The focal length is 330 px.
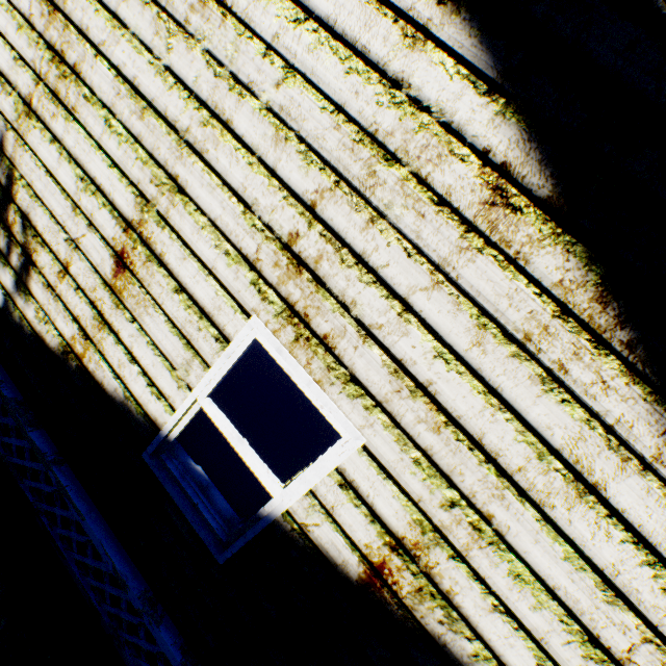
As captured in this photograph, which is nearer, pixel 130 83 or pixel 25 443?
pixel 130 83

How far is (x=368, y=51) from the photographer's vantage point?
1.70 meters

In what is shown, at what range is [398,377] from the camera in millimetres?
1833

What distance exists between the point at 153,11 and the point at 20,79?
1.49m

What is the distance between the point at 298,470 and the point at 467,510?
3751 mm

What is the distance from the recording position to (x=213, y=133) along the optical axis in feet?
6.87

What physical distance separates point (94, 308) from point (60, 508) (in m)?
2.26

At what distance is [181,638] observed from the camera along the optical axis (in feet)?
8.96

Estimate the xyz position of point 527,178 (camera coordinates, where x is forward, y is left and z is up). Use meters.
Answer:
(1.51, -0.88, 0.70)

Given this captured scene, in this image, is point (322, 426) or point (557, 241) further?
point (322, 426)

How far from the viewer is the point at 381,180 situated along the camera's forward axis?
68.8 inches

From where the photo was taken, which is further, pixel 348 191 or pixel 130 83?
pixel 130 83

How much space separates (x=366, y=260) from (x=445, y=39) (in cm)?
108

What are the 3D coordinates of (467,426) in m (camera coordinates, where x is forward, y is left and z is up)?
(1.73, -0.70, -0.48)

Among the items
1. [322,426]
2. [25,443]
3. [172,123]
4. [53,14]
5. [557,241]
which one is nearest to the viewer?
[557,241]

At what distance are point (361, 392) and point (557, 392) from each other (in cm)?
96

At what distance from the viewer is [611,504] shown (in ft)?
5.02

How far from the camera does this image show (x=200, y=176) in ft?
7.11

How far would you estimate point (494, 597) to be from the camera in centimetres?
177

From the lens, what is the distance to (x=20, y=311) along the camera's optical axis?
3072 mm

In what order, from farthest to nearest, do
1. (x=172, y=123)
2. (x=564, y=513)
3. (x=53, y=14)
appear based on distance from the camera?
1. (x=53, y=14)
2. (x=172, y=123)
3. (x=564, y=513)

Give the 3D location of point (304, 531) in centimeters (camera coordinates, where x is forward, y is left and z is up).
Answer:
(218, 19, -130)

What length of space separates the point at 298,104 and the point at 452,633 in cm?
310
